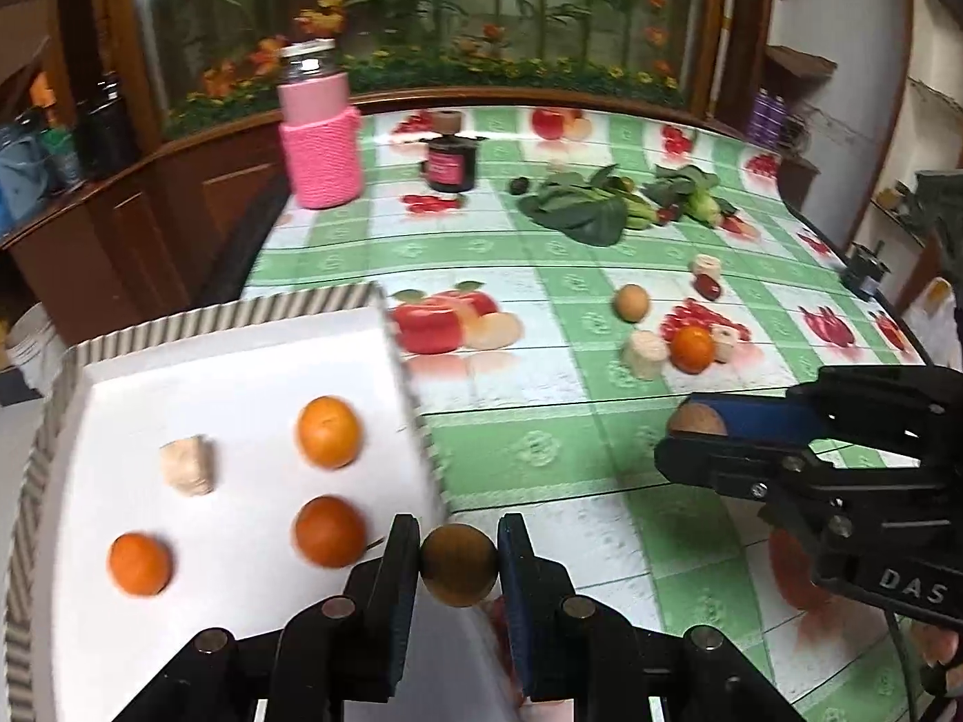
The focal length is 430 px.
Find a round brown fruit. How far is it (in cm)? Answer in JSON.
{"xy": [456, 554], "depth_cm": 11.0}
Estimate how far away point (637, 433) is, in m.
0.227
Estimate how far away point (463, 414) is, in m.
0.234
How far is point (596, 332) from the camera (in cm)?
27.6
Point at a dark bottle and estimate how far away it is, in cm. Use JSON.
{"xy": [452, 156], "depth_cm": 38.1}
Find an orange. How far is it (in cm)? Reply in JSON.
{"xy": [330, 433], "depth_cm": 18.8}
